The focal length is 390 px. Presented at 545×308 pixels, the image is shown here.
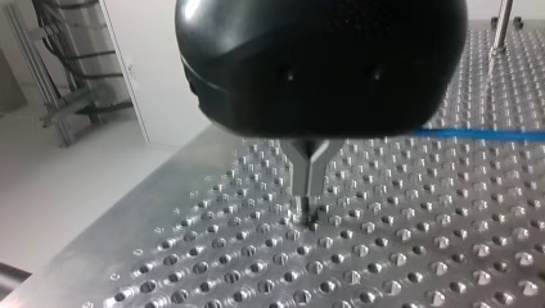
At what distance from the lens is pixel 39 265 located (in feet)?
4.119

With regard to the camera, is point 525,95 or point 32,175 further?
point 32,175

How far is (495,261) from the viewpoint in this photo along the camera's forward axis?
20.4cm

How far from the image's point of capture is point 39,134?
2071 millimetres

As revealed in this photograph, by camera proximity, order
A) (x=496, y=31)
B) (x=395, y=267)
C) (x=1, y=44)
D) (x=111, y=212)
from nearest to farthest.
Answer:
(x=395, y=267) < (x=111, y=212) < (x=496, y=31) < (x=1, y=44)

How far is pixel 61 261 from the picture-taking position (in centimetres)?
23.3

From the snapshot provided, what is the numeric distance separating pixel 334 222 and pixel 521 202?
0.376ft

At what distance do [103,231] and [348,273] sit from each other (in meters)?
0.157

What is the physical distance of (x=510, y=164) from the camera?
0.274 metres

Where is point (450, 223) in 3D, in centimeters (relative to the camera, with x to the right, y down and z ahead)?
(10.2, 3.6, 23.0)

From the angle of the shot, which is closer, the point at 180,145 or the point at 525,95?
the point at 525,95

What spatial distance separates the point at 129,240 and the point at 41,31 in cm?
183.1

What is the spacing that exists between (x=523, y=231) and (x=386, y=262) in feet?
0.271

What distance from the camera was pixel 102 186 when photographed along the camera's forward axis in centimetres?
159.0

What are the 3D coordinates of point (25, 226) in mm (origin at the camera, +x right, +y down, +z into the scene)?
(-915, 233, 1431)

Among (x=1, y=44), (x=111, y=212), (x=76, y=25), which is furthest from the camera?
(x=1, y=44)

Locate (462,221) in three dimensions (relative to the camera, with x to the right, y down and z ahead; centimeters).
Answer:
(11.0, 3.5, 23.1)

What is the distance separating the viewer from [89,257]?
0.234 meters

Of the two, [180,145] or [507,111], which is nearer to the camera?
[507,111]

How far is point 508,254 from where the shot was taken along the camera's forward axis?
20.7 centimetres

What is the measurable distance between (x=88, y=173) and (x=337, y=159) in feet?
5.320

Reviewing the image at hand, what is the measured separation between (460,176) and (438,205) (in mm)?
41

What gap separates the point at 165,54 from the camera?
148.1 centimetres
